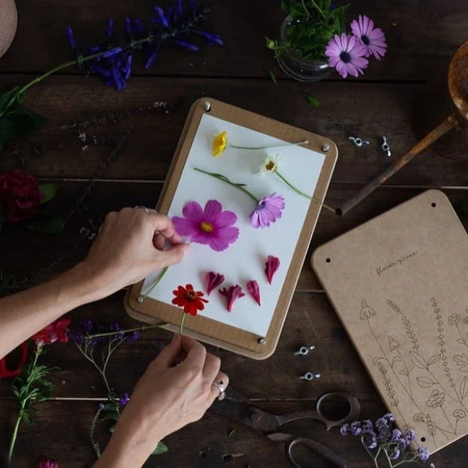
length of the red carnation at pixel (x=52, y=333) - 0.052 m.
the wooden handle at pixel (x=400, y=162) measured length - 0.190 m.
